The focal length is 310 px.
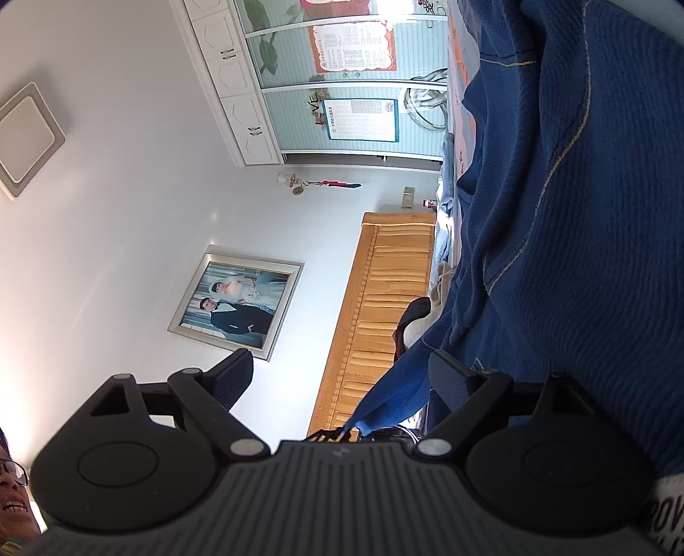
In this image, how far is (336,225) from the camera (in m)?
2.49

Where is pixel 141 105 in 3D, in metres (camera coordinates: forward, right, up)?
(1.728, -1.456, 1.241)

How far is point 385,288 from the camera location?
1947mm

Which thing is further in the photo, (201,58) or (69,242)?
(201,58)

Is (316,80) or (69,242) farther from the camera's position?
(316,80)

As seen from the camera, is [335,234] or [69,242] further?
[335,234]

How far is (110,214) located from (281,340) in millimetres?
1455

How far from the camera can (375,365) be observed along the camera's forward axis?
170.7cm

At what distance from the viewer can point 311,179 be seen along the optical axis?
284.7 cm

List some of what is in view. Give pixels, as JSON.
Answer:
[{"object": "deep-blue ribbed knit garment", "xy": [556, 214]}]

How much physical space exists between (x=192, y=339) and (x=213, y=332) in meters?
0.18

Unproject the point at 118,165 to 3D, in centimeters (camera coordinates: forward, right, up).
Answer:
(167.6, -151.3, 75.8)

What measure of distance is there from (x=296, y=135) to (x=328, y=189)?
63.2cm

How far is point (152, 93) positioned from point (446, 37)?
2172 millimetres

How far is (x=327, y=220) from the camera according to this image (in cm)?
253.6

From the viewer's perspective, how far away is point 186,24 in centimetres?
176.8

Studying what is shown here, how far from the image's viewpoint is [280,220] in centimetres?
262.6

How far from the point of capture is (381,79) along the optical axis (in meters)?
2.13
